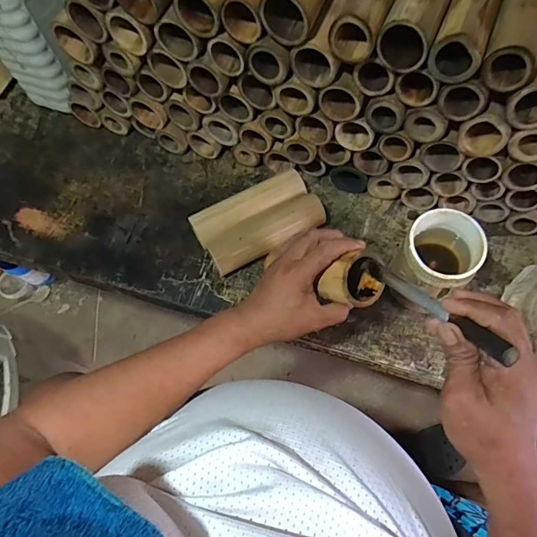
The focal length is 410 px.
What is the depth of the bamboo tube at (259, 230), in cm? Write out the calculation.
Edges: (212, 259), (322, 204)
Actual size ~ 18.2 cm
Size in the image = sqrt((322 - 212)**2 + (259 - 204)**2) = 123 px
Distance = focal length * actual size / size in the image = 410 * 18.2 / 123 = 60.7 cm
